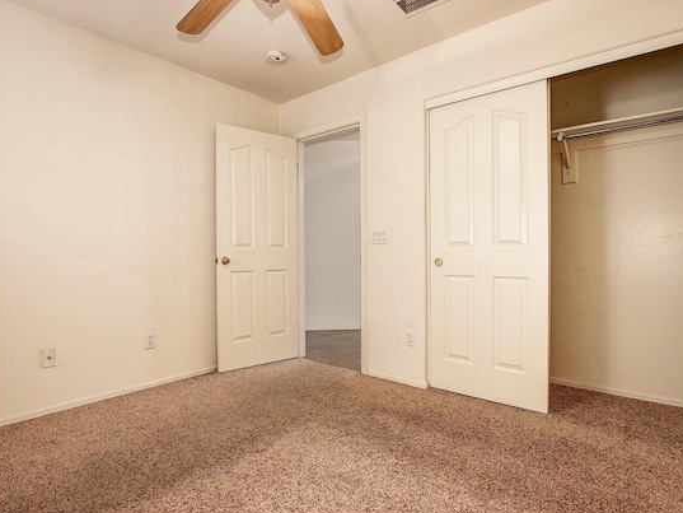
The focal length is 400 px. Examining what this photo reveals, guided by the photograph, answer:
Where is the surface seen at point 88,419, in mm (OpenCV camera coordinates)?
(-1460, 937, 2298)

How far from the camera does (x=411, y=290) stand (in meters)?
2.92

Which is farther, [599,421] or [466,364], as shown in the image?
[466,364]

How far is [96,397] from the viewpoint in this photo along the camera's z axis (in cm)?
258

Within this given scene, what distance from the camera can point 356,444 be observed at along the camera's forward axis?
200 centimetres

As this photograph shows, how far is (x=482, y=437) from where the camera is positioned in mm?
2091

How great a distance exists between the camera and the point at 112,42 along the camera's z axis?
2.65 meters

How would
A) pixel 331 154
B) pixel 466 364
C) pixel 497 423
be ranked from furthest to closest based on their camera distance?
pixel 331 154 → pixel 466 364 → pixel 497 423

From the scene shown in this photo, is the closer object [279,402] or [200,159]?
[279,402]

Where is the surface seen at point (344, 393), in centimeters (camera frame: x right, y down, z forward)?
(2, 93, 275)

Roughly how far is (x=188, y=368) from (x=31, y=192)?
1599mm

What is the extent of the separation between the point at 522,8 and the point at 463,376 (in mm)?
2301

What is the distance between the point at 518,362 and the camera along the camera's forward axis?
2.49 metres

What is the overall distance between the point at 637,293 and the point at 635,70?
1.47 m

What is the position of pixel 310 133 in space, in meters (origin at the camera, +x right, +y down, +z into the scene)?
(-0.27, -1.10, 3.55)

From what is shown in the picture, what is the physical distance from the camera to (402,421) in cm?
228

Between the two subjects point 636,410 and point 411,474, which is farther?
point 636,410

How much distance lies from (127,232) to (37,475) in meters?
1.53

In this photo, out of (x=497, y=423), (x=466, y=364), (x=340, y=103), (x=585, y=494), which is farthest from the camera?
(x=340, y=103)

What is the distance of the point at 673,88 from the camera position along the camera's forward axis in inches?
101

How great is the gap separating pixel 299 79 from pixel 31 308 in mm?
2481

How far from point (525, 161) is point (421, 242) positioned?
2.73 feet

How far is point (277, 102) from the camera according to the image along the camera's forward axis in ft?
12.4
